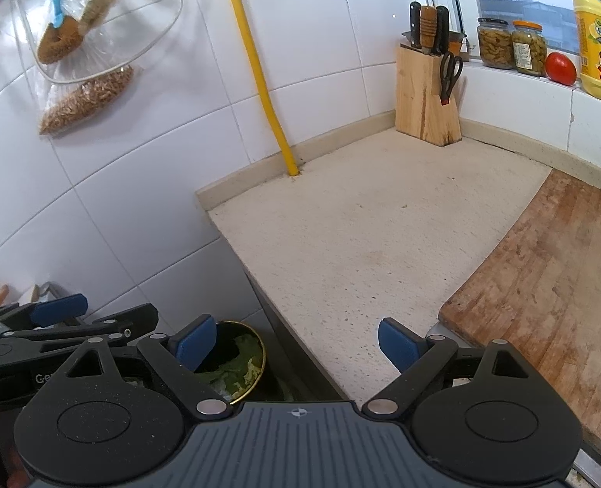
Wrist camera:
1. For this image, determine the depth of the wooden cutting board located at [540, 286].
Its depth is about 20.5 centimeters.
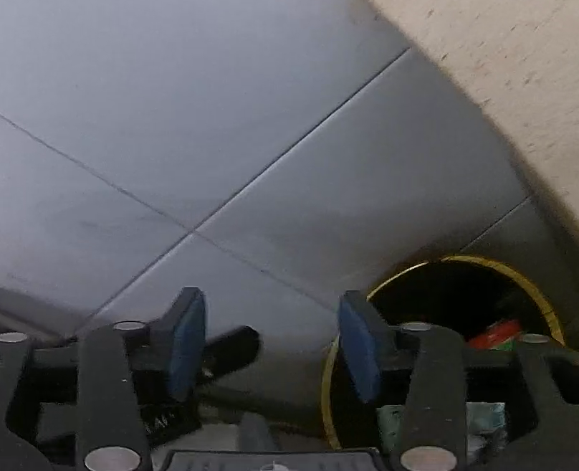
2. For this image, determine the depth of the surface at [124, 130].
Its depth is about 33.8 centimeters.
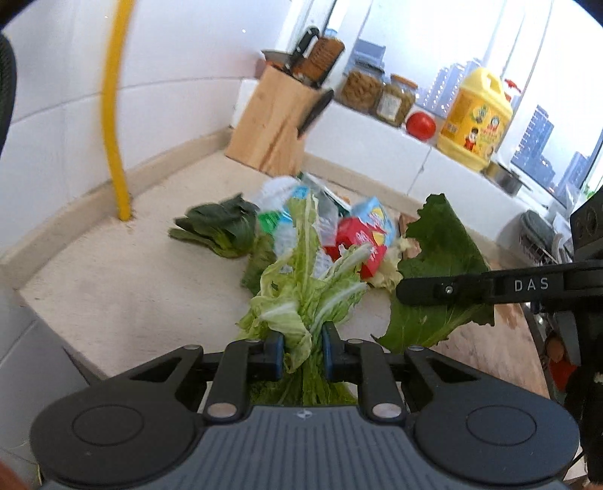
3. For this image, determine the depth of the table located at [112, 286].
Its depth is about 24.6 centimeters.
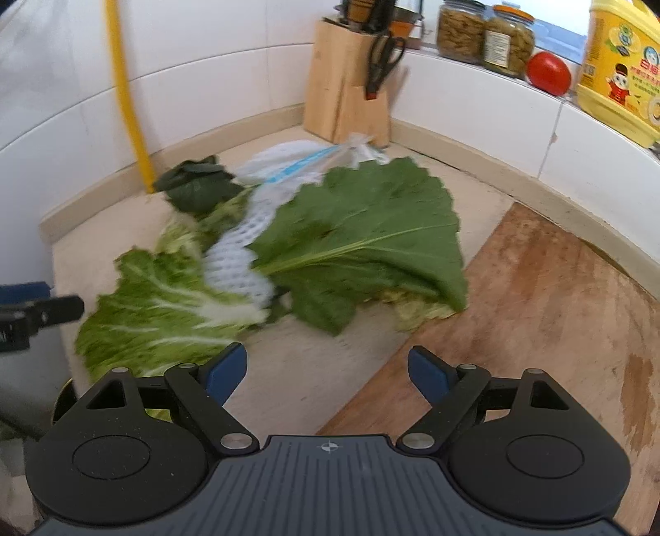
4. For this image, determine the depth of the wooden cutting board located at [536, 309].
Its depth is about 20.6 centimeters.
